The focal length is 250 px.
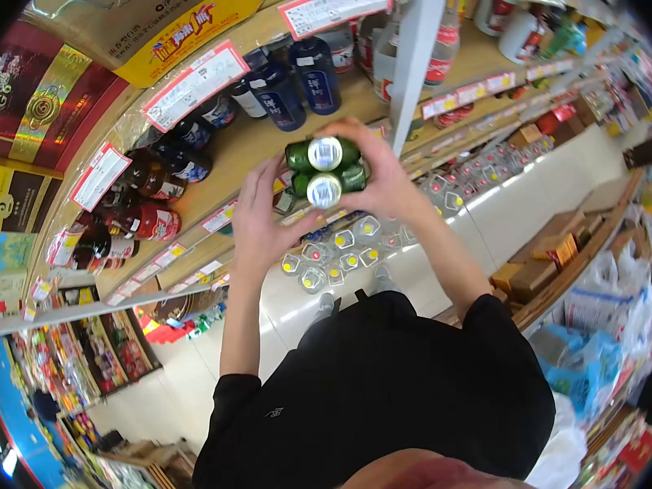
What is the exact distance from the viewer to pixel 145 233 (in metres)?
0.378

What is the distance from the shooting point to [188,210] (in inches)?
17.88

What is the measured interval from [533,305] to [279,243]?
1.151 metres

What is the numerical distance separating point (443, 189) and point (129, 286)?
4.893 feet

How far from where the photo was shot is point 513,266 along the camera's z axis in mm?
1340

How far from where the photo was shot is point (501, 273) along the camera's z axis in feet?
4.601

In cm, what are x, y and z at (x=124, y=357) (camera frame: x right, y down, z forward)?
(-196.9, 109.4, 168.2)

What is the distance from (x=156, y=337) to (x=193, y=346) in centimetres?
36.8

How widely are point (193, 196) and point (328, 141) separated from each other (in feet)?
1.210

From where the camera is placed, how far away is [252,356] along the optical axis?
0.412 meters

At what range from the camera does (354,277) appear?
4.910ft

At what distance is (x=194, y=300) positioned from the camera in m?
1.076

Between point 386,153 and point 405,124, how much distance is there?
0.216 m

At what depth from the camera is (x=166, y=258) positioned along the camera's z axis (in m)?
0.483

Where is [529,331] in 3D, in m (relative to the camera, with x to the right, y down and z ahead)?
(0.871, 0.365, 0.764)

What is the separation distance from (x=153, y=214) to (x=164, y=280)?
21.75 inches

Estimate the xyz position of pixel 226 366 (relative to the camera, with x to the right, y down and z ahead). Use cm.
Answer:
(-17.7, 21.7, 38.7)

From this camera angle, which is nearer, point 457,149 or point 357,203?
point 357,203

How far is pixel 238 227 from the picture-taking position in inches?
13.48
